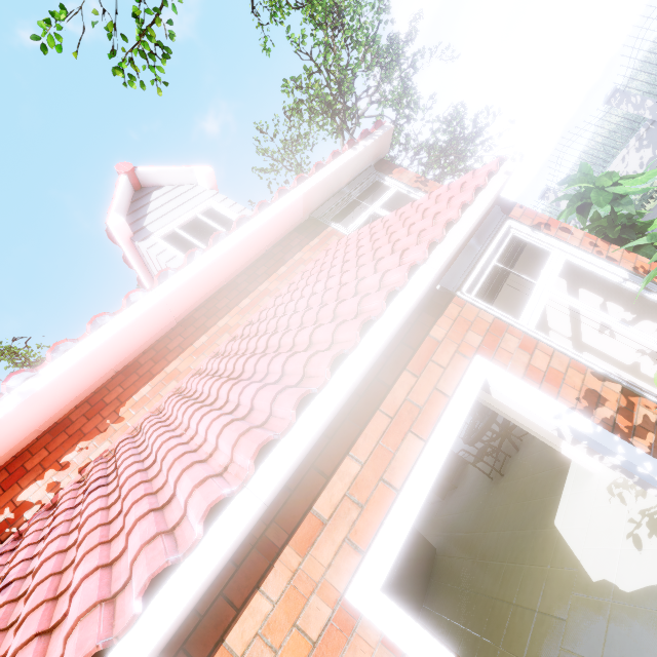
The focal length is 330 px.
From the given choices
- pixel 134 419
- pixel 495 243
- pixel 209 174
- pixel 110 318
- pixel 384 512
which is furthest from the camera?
pixel 209 174

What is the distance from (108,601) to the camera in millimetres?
1531

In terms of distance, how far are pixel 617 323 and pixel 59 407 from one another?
595cm

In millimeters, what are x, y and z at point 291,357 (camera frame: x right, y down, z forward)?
(-286, 223, 2506)

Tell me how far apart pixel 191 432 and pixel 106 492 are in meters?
0.92

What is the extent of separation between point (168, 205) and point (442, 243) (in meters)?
5.67

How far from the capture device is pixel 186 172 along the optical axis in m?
6.54

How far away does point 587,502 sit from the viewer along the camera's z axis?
4031 millimetres

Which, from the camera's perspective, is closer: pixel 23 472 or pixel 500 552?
pixel 23 472

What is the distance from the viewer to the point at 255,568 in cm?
172

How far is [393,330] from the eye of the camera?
229cm

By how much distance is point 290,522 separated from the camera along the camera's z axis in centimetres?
184

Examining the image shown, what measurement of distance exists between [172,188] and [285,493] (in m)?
6.70

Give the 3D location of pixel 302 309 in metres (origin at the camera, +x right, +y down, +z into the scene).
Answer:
(-0.29, -0.21, 3.66)

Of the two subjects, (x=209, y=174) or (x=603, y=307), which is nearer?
(x=603, y=307)

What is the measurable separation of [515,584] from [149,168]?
356 inches

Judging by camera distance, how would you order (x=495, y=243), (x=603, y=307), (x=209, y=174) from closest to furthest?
(x=495, y=243) → (x=603, y=307) → (x=209, y=174)

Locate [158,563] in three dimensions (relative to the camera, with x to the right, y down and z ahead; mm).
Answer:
(-747, 1031, 1444)

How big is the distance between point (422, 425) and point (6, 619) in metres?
2.83

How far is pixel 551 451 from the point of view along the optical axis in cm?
551

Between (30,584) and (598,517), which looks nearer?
(30,584)

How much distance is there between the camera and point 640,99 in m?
9.48

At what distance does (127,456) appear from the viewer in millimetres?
3053
